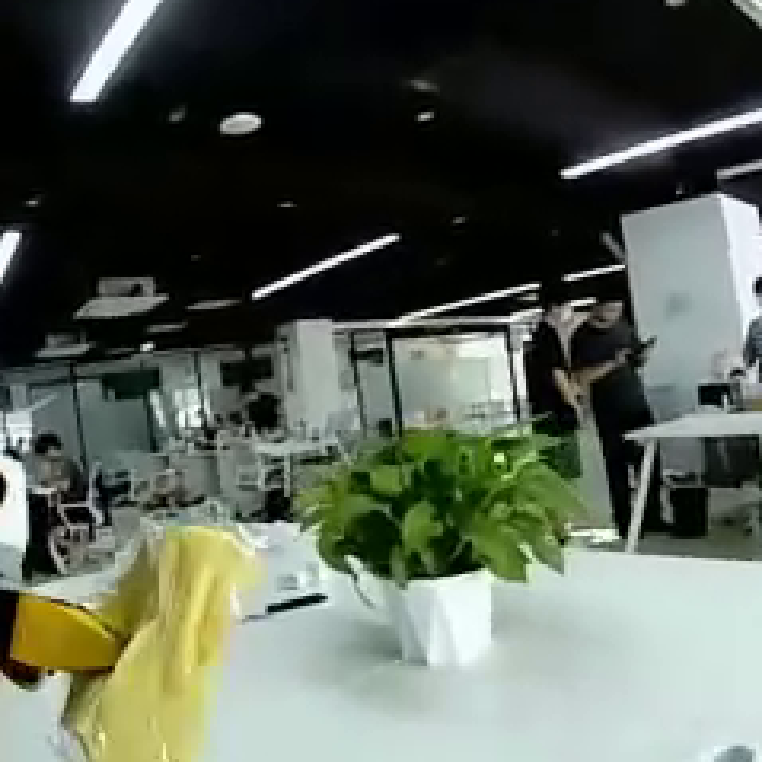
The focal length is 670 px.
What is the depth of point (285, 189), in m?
4.44
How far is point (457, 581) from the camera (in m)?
0.84
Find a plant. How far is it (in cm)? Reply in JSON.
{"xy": [441, 502], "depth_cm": 83.8}
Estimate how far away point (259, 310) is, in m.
6.22
